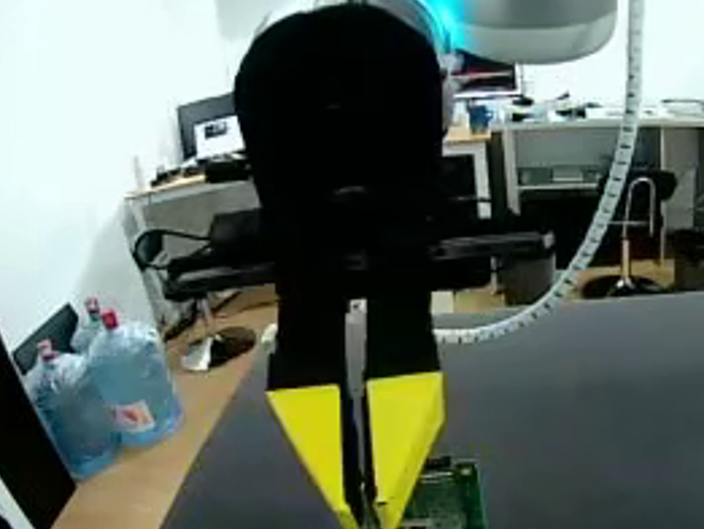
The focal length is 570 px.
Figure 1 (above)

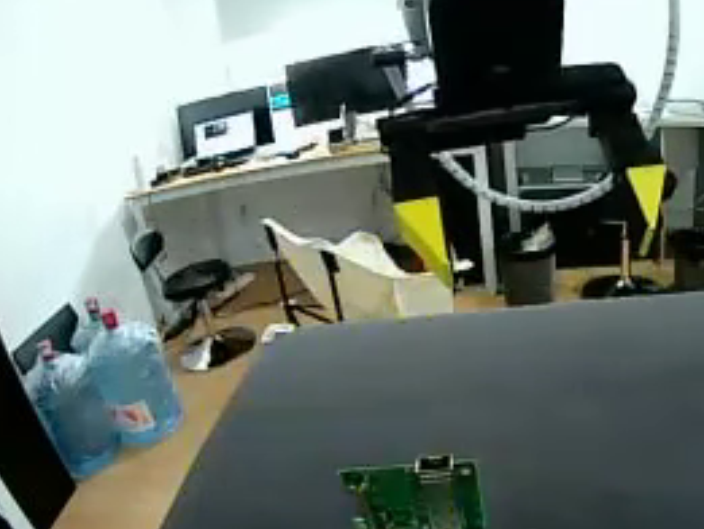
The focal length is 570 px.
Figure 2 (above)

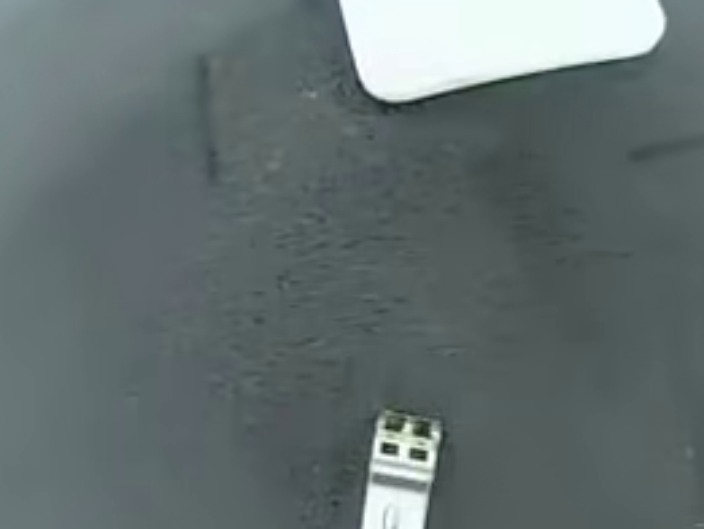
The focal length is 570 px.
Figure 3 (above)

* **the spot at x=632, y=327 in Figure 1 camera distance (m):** 0.6
